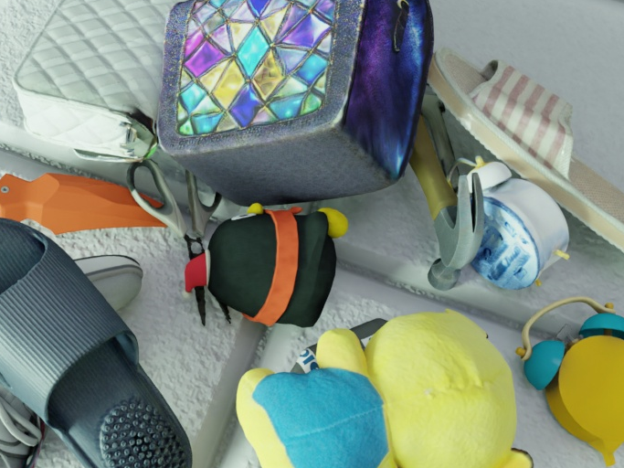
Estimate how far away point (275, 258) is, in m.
0.638
